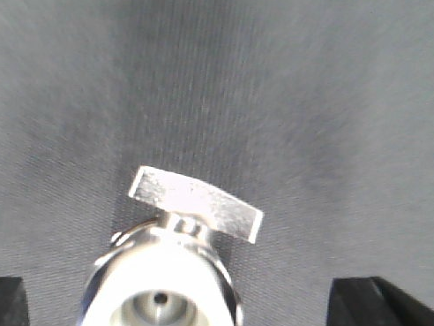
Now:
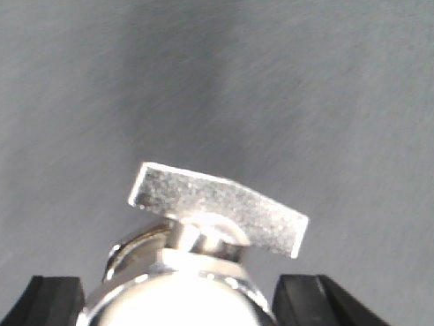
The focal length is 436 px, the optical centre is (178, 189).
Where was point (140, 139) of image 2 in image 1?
[101, 202]
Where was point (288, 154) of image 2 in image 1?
[266, 212]
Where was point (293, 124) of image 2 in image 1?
[270, 179]
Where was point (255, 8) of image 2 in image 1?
[224, 52]
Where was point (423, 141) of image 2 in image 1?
[416, 193]
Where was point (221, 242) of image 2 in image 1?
moved
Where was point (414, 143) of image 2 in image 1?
[405, 196]
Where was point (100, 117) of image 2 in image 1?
[55, 180]
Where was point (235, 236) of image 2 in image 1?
moved
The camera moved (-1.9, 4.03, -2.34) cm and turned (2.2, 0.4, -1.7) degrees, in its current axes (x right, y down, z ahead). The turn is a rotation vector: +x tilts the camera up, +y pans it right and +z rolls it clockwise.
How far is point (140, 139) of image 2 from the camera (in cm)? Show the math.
Match in image 1: (101, 202)
Lens distortion: small
With the camera's turn undone = (101, 202) rotated by (-2.2, -0.4, 1.7) degrees = (97, 216)
Disparity in y = 216 − 139 = 77 px
Pixels from centre = 216 − 189 = 27 px
Depth = (focal length × move down − pixels from centre × move ahead) ÷ disparity = (436 × 4.03 − 27 × (-2.34)) ÷ 77 = (1757.08 − (-63.18)) ÷ 77 = 1820.26 ÷ 77 = 23.6 cm
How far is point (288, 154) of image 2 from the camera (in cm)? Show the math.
Match in image 1: (266, 212)
Lens distortion: small
With the camera's turn undone = (266, 212) rotated by (-2.2, -0.4, 1.7) degrees = (262, 231)
Disparity in y = 231 − 154 = 77 px
Pixels from centre = 231 − 189 = 42 px
Depth = (focal length × move down − pixels from centre × move ahead) ÷ disparity = (436 × 4.03 − 42 × (-2.34)) ÷ 77 = (1757.08 − (-98.28)) ÷ 77 = 1855.36 ÷ 77 = 24.1 cm
